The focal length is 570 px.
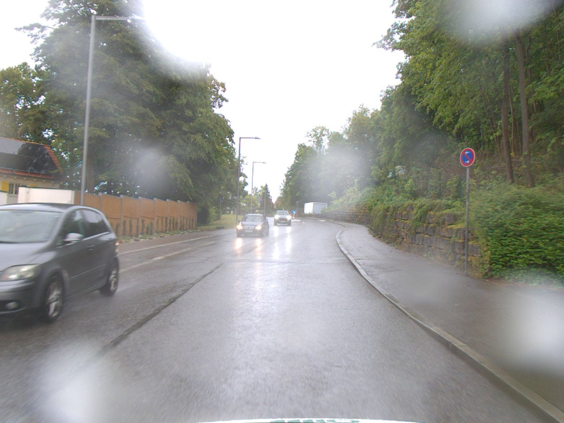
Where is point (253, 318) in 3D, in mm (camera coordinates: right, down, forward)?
(-404, 1476, 8232)

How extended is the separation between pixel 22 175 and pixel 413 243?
28.6 metres

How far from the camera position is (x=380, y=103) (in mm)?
58708

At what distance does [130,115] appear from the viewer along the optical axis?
3769 centimetres

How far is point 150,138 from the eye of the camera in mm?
38519

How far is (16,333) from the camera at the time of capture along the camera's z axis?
7558mm

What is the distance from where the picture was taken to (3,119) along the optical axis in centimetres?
5041

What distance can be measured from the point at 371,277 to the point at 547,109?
523 inches

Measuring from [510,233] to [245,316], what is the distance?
6.28 meters

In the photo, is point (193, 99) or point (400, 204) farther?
point (193, 99)

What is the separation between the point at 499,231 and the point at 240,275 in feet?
19.9

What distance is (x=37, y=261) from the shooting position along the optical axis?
25.6 feet

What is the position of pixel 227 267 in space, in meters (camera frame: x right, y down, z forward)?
(-1.53, 1.49, 15.95)

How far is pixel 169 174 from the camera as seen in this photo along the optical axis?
133 ft

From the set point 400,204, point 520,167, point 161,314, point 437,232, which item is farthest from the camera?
point 400,204

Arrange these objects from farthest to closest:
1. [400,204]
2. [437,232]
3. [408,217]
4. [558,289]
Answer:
1. [400,204]
2. [408,217]
3. [437,232]
4. [558,289]

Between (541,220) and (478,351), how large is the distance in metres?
6.61

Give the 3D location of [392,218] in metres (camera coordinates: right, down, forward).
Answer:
(5.53, 0.33, 28.45)

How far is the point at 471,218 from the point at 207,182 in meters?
28.1

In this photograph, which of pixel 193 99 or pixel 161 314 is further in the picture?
pixel 193 99

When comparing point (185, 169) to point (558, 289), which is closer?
point (558, 289)

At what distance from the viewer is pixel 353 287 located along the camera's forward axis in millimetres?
12023

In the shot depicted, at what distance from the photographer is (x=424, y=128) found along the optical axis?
56.1 metres
